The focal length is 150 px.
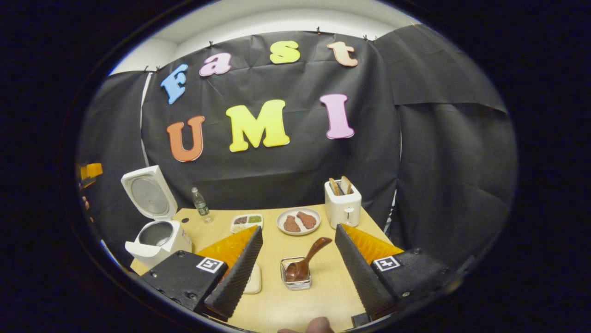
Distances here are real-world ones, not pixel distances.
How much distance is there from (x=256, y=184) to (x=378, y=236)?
71.1 cm

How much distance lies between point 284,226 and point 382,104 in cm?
102.4

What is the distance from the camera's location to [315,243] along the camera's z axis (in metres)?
0.315

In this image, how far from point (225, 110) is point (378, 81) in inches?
41.62

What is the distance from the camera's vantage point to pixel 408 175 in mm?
785

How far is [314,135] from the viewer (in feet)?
2.725

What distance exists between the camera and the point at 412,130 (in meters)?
0.697

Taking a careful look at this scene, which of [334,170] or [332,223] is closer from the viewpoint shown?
[332,223]

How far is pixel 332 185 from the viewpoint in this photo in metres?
0.615

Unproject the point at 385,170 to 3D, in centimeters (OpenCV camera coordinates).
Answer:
(61.9, 1.6, 90.2)

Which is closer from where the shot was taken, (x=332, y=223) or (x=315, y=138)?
(x=332, y=223)

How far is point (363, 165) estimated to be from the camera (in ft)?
2.937

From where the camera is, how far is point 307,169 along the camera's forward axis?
0.864 metres

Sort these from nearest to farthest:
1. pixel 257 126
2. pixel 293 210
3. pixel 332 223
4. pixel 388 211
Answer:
pixel 332 223, pixel 293 210, pixel 257 126, pixel 388 211

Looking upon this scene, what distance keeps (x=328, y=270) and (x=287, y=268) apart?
5.75 inches

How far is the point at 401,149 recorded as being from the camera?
0.841 metres

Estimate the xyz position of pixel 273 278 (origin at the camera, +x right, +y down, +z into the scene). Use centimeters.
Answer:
(-7.3, 38.9, 33.7)
